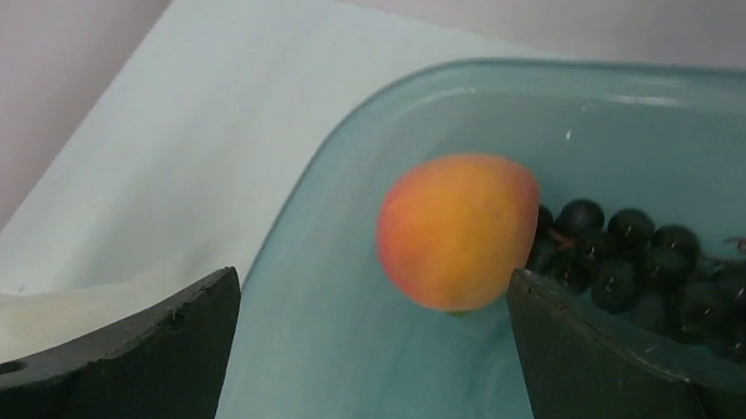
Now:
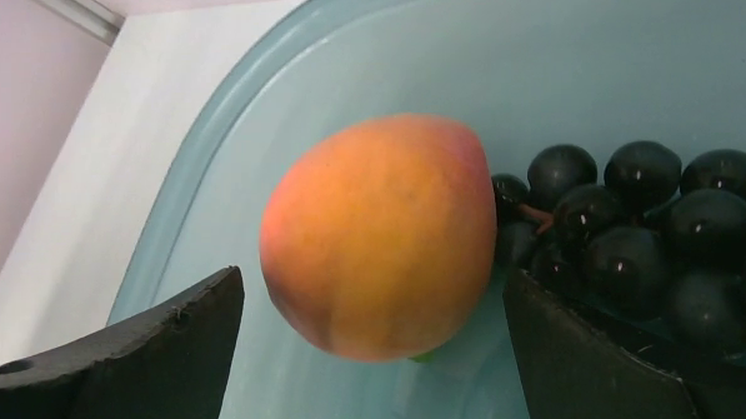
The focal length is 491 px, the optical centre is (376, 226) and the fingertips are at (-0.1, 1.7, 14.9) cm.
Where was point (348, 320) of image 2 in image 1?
[440, 281]
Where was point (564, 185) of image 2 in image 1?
[584, 225]
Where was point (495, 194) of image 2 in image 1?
[538, 220]
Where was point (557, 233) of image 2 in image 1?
[576, 254]
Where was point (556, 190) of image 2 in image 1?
[579, 227]
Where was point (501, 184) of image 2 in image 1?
[540, 213]
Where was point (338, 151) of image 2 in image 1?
[452, 174]
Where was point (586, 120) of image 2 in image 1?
[603, 187]
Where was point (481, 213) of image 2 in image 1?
[533, 233]
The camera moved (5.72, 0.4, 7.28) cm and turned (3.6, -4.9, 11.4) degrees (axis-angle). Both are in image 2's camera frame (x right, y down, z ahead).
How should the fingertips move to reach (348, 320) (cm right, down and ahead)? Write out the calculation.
Same point in image 1: (440, 281)
Lens distortion: small
Corrected for the turn = (440, 281) rotated by (-3.6, 4.9, -11.4) degrees = (497, 295)
Shift in x = 497 - 348 = 149 px
Pixels from centre = 497 - 376 = 121 px
Depth = (focal length · move right - pixels from centre · move ahead) / shift = (491 · 5.72 - 121 · 7.28) / 149 = (2808.52 - 880.88) / 149 = 1927.64 / 149 = 12.9 cm
Right of the camera = (x - centre x) · depth / focal length = (348 - 376) · 12.9 / 491 = -0.7 cm
Down from the camera = (y - centre y) · depth / focal length = (320 - 226) · 12.9 / 491 = 2.5 cm
From the fingertips = (right, down, depth) - fingertips = (-0.7, 2.5, 12.9) - (-0.1, 1.7, 14.9) = (-0.6, 0.8, -2.0) cm
Is that point where the fingertips would close? yes
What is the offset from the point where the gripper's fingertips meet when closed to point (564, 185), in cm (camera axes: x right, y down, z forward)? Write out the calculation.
Same point in image 1: (584, 225)
Lens distortion: small
Corrected for the turn = (584, 225) rotated by (-3.6, 4.9, -11.4) degrees = (634, 209)
Shift in x = 634 - 564 = 70 px
Pixels from centre = 634 - 376 = 258 px
Depth = (focal length · move right - pixels from centre · move ahead) / shift = (491 · 5.72 - 258 · 7.28) / 70 = (2808.52 - 1878.24) / 70 = 930.28 / 70 = 13.3 cm
Right of the camera = (x - centre x) · depth / focal length = (564 - 376) · 13.3 / 491 = 5.1 cm
Down from the camera = (y - centre y) · depth / focal length = (185 - 226) · 13.3 / 491 = -1.1 cm
From the fingertips = (right, down, depth) - fingertips = (5.1, -1.1, 13.3) - (-0.1, 1.7, 14.9) = (5.2, -2.8, -1.6) cm
Is that point where the fingertips would close? no
